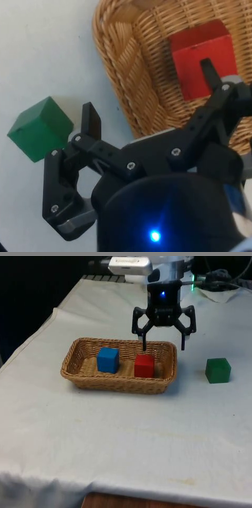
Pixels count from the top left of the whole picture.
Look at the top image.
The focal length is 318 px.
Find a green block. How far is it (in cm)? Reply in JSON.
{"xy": [38, 134], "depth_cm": 35.7}
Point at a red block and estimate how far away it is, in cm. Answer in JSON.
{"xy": [201, 53], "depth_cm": 26.3}
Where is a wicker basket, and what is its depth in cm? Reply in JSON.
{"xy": [136, 78], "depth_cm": 31.8}
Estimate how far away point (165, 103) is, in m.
0.36
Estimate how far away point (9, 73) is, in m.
0.37
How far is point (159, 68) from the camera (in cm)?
33.6
